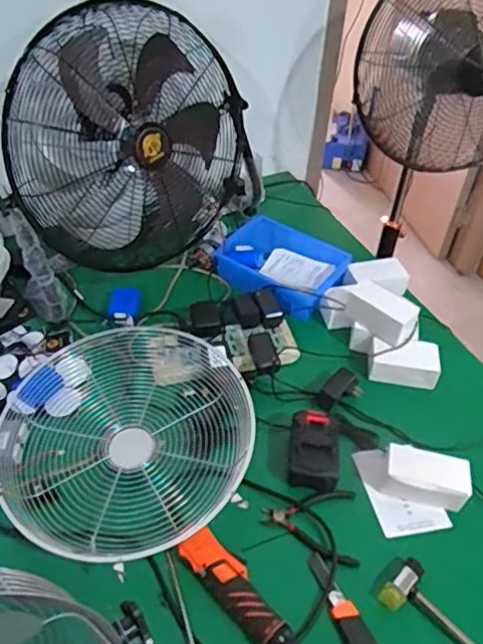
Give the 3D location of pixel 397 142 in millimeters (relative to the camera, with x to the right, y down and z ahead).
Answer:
(376, -436, 1357)

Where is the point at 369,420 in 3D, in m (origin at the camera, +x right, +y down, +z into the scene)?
(0.224, 0.172, 1.024)

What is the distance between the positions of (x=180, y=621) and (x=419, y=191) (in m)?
1.804

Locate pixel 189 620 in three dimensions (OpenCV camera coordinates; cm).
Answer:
(-6.9, 38.8, 76.4)

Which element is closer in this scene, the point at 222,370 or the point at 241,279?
the point at 222,370

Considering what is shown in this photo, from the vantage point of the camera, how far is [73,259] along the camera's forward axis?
1204mm

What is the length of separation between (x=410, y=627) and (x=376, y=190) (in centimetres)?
223.9

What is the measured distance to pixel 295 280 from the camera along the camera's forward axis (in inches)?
46.91

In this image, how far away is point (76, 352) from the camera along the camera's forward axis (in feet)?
3.277

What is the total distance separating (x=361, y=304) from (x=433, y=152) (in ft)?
1.707

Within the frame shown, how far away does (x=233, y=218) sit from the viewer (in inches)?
53.78

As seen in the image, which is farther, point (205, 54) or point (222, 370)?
point (205, 54)

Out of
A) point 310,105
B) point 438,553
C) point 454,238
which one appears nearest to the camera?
point 438,553

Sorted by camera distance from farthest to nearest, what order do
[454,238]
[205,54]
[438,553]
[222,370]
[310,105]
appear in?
[454,238] > [310,105] > [205,54] > [222,370] > [438,553]

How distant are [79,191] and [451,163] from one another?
0.847 meters

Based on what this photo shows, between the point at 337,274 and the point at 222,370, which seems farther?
the point at 337,274

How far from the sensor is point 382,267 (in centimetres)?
118.4

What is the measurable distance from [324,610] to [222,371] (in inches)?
15.18

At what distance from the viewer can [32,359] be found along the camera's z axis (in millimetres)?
1046

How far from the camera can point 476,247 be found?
85.77 inches

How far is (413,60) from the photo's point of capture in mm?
1218

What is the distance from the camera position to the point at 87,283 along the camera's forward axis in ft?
4.052

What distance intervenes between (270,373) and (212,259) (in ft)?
1.026
